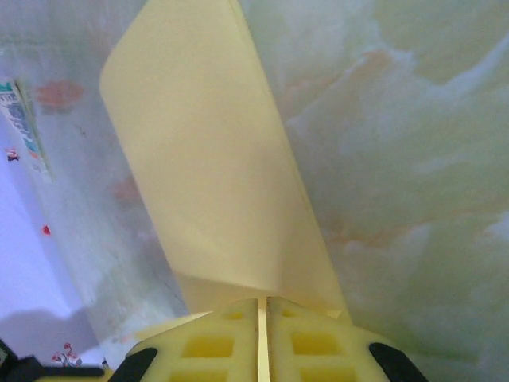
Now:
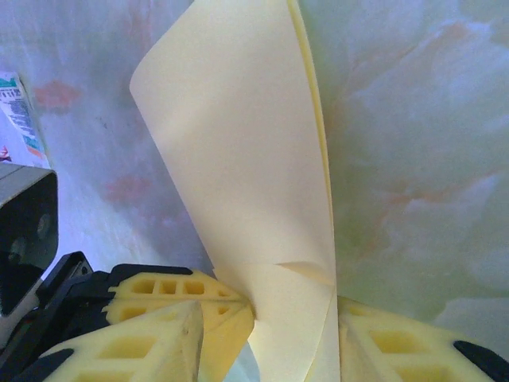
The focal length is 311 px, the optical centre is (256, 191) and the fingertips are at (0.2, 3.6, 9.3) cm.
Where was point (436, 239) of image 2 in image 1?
[375, 288]
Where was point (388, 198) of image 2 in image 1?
[327, 237]
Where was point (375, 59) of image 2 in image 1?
[305, 84]
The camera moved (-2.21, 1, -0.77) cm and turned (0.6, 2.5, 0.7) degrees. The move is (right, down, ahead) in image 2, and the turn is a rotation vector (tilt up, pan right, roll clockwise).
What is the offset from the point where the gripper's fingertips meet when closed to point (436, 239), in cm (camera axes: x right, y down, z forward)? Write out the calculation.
In image 1: (375, 288)
Lens distortion: small
Corrected for the turn = (375, 288) rotated by (-0.6, -2.5, -0.7) degrees = (361, 289)
Shift in x = 361 - 436 = -75 px
Pixels from centre = 361 - 256 = 105 px
Depth = (focal length * move right - pixels from centre * move ahead) / shift = (311 * (-2.21) - 105 * (-0.77)) / (-75) = (-687.31 - (-80.85)) / (-75) = -606.46 / (-75) = 8.1 cm
Right of the camera = (x - centre x) * depth / focal length = (436 - 256) * 8.1 / 311 = 4.7 cm
Down from the camera = (y - centre y) * depth / focal length = (239 - 191) * 8.1 / 311 = 1.3 cm
Offset = (right, down, depth) - fingertips = (4.7, 1.3, 8.1) - (0.2, 3.6, 9.3) = (4.5, -2.3, -1.2) cm
Would closing now pinch that exact spot? no
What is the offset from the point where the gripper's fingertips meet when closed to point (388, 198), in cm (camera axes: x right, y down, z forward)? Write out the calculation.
In image 1: (327, 237)
Lens distortion: small
Corrected for the turn = (327, 237) rotated by (-0.6, -2.5, -0.7) degrees = (314, 239)
Shift in x = 314 - 388 = -74 px
Pixels from centre = 314 - 256 = 58 px
Depth = (focal length * move right - pixels from centre * move ahead) / shift = (311 * (-2.21) - 58 * (-0.77)) / (-74) = (-687.31 - (-44.66)) / (-74) = -642.65 / (-74) = 8.7 cm
Right of the camera = (x - centre x) * depth / focal length = (388 - 256) * 8.7 / 311 = 3.7 cm
Down from the camera = (y - centre y) * depth / focal length = (198 - 191) * 8.7 / 311 = 0.2 cm
Offset = (right, down, depth) - fingertips = (3.7, 0.2, 8.7) - (0.2, 3.6, 9.3) = (3.5, -3.4, -0.6) cm
Would closing now pinch that exact spot? no
